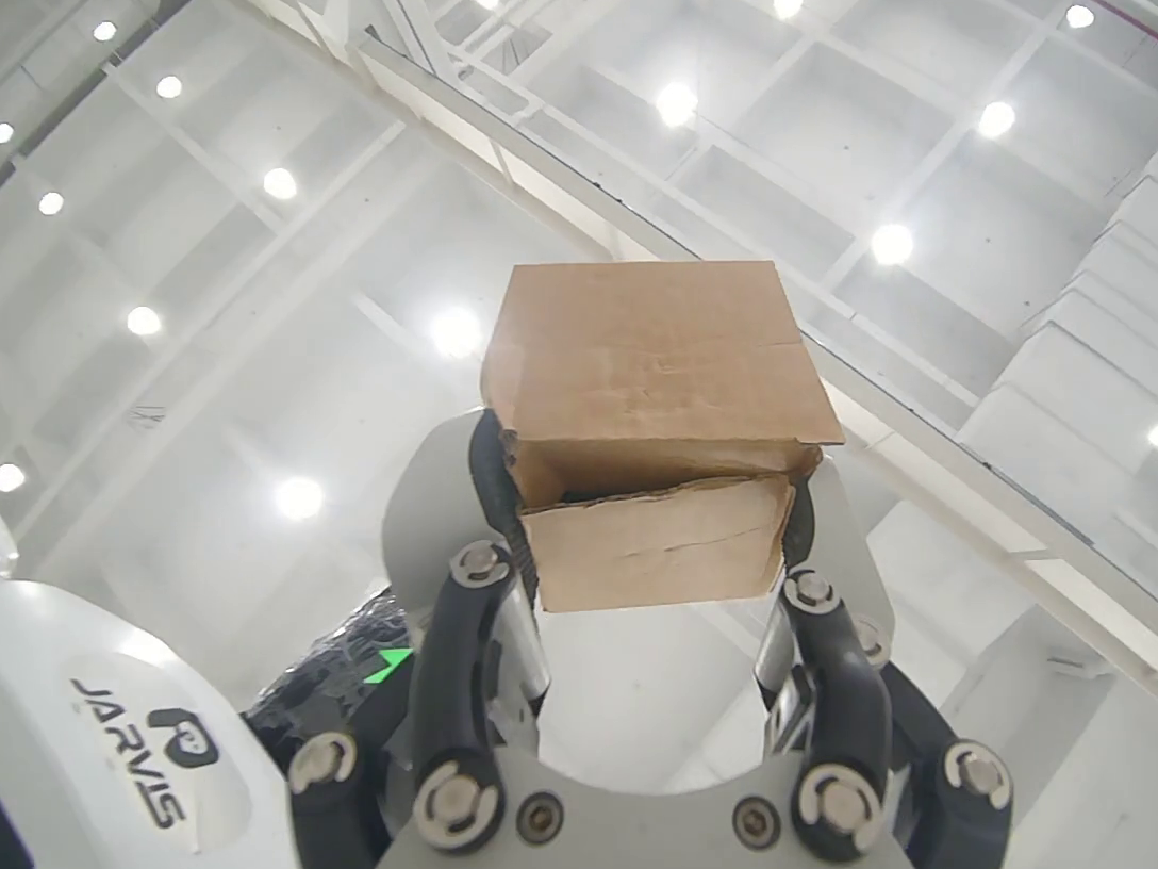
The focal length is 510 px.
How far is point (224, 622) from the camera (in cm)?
572.2
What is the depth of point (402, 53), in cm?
564.8
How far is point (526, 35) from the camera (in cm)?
605.3
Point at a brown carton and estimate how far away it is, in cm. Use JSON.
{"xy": [661, 405], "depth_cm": 11.4}
